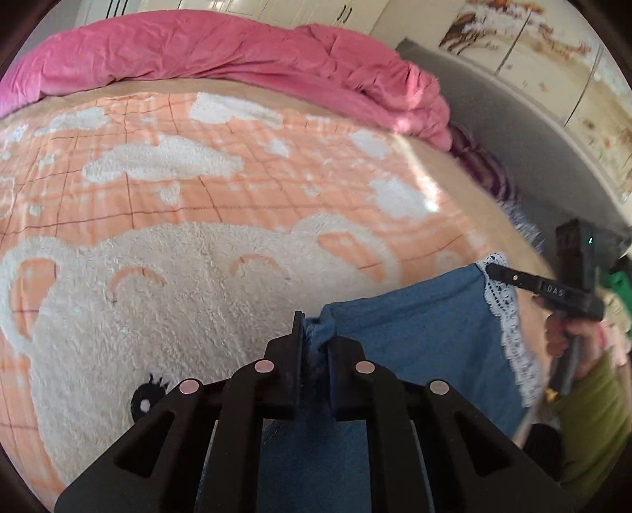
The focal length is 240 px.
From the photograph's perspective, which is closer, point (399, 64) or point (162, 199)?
point (162, 199)

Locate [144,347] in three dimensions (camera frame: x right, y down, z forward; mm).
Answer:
(-99, 52, 110)

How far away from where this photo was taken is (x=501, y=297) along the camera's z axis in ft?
0.710

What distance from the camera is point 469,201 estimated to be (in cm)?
56.3

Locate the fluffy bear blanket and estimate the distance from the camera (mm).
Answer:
(166, 284), 139 mm

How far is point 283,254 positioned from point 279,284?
0.029 metres

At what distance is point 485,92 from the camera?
953mm

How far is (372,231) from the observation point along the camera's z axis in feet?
0.855

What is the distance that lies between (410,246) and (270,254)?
0.576ft

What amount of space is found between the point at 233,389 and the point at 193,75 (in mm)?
654

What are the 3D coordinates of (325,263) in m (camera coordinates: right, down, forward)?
(0.010, 0.003, 0.206)

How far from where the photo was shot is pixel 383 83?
21.83 inches

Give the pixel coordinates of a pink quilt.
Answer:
(221, 47)

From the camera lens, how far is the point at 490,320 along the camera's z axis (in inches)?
8.07

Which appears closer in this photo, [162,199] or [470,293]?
[162,199]

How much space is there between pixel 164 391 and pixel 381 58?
96.2cm

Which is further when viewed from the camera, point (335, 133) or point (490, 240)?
point (490, 240)

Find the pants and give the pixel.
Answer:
(418, 331)

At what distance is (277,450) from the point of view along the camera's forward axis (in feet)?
0.315

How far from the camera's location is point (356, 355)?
0.087 metres
